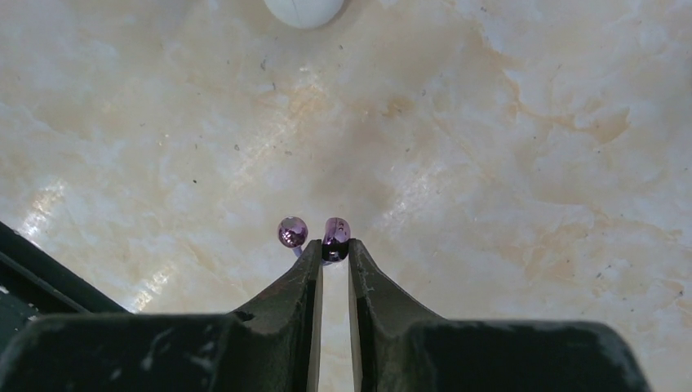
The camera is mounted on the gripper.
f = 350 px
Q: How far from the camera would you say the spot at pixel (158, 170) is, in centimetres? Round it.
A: 20 cm
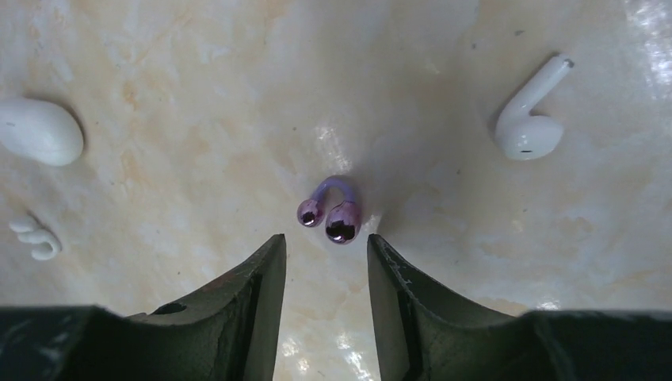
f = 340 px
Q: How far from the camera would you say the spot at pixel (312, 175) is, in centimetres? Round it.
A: 16 cm
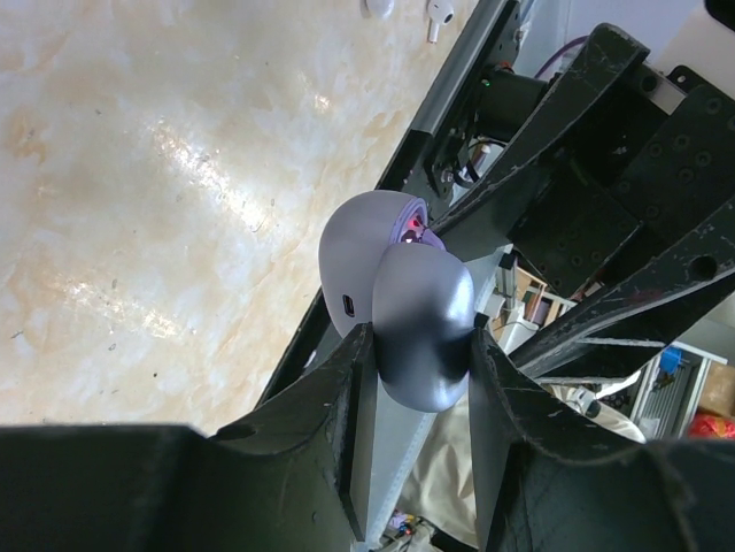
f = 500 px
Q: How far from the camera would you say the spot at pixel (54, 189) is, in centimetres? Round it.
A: 17 cm
